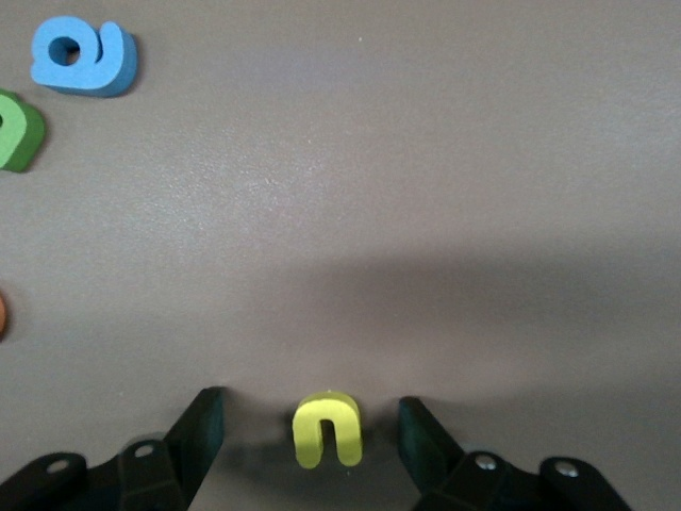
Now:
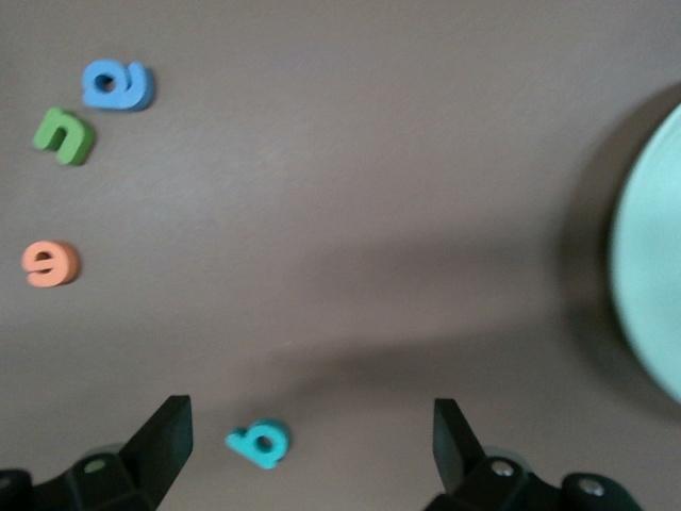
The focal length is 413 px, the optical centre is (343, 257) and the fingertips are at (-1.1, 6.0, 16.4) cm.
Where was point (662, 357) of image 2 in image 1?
out of view
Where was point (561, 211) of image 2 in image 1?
out of view
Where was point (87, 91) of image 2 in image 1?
[39, 60]
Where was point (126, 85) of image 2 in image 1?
[95, 56]
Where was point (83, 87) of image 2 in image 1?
[33, 55]
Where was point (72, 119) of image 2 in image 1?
[14, 103]
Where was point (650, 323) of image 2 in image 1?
out of view
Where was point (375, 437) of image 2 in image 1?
out of view
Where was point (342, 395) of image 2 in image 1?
out of view
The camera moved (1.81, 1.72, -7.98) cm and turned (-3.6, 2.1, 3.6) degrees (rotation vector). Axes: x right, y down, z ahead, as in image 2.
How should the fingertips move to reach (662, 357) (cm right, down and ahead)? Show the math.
Match in image 1: out of view, so can't triangulate
Depth by eye ≈ 20.9 cm
Right of the camera ≈ 16.4 cm
Down from the camera ≈ 5.1 cm
Offset = (right, down, depth) - fingertips = (16.4, 5.1, 20.9) - (-1.1, 6.0, 16.4) = (17.5, -0.9, 4.5) cm
Would closing now pinch that exact spot? no
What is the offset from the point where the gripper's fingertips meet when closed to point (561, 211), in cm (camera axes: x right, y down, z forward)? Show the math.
Match in image 1: out of view, so can't triangulate
Depth by eye ≈ 22.1 cm
Right of the camera = (x - centre x) · depth / focal length = (561 - 343) · 22.1 / 413 = 11.7 cm
Down from the camera = (y - centre y) · depth / focal length = (211 - 257) · 22.1 / 413 = -2.5 cm
Offset = (right, down, depth) - fingertips = (11.7, -2.5, 22.1) - (-1.1, 6.0, 16.4) = (12.8, -8.5, 5.7) cm
Would closing now pinch that exact spot? no
